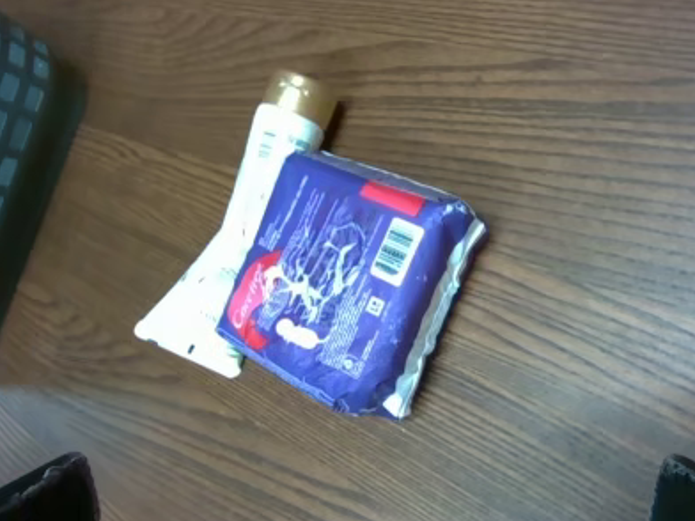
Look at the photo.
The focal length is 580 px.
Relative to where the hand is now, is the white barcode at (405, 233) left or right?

right

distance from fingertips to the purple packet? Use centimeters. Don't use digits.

twenty-two centimetres

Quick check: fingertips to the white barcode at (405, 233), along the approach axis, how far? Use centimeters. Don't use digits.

twenty-one centimetres

